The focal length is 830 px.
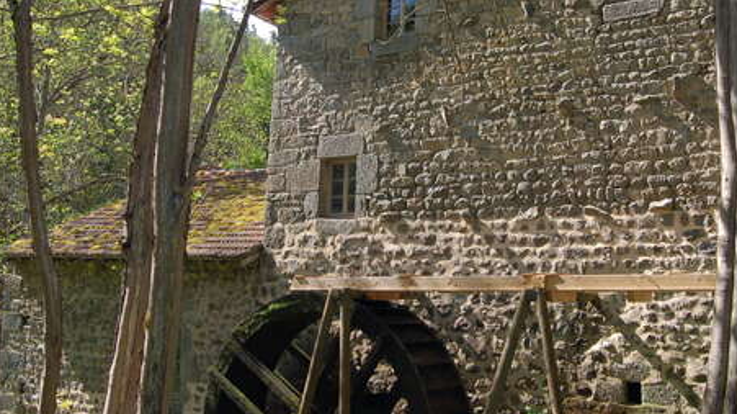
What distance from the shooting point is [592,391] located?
763cm

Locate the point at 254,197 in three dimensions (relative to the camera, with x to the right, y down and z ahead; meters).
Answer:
(-1.60, -0.14, 11.71)

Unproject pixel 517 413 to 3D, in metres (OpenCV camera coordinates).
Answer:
(1.45, 2.00, 8.10)

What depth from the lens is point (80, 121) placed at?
671 inches

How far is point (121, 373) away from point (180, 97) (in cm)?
174

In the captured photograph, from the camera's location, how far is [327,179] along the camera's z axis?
32.4ft

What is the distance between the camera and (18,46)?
4.78m

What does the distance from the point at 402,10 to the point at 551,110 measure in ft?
7.64

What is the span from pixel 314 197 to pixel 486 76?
2.52m

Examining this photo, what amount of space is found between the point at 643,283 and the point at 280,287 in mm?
4802

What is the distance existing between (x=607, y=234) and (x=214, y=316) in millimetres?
4920

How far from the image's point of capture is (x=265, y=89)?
2403cm

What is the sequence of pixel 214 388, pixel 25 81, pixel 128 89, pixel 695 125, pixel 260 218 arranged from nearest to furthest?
pixel 25 81, pixel 695 125, pixel 214 388, pixel 260 218, pixel 128 89

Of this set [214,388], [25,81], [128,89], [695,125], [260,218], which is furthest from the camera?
[128,89]

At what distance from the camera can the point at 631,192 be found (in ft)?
25.2

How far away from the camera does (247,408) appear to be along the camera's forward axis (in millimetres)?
8707

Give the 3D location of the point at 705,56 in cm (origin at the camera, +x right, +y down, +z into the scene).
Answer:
(306, -136, 737)

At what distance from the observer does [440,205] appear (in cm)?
886

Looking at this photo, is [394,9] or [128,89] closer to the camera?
[394,9]

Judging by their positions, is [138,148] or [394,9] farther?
[394,9]

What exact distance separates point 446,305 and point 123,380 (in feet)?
14.3

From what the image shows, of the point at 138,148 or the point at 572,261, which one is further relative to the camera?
the point at 572,261

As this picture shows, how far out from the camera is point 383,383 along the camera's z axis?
9468 millimetres
